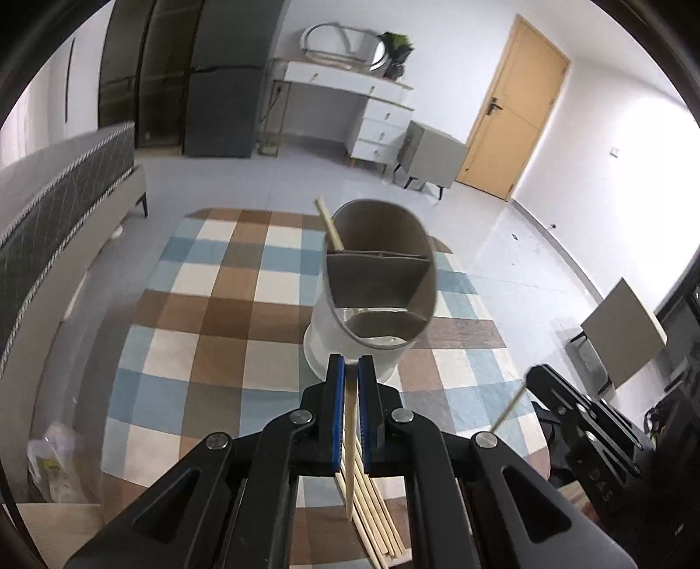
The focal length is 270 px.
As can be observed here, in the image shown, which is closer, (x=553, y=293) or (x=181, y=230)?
(x=181, y=230)

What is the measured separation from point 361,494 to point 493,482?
0.223m

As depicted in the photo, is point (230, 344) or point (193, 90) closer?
point (230, 344)

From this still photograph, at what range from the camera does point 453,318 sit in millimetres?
430

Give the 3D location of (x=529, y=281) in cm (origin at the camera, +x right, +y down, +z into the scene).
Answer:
(111.9, -10.4, 140.8)

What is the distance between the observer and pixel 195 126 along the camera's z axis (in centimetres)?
123.9

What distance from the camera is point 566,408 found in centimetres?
11.0

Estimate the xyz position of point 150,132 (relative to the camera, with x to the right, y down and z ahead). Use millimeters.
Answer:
(-1383, -1154, 1225)

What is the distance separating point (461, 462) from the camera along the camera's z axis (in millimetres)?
64

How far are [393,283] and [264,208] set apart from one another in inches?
42.13

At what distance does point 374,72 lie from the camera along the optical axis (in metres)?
1.530

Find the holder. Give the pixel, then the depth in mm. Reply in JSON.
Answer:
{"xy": [380, 280], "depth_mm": 256}

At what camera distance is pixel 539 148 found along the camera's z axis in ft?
7.072

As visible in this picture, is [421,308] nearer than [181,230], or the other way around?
[421,308]

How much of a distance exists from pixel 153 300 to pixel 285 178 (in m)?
1.344

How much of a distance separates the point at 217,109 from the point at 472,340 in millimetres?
1778

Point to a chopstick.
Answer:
(350, 437)

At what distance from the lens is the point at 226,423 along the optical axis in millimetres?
232

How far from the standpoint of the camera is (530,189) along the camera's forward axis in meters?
2.420
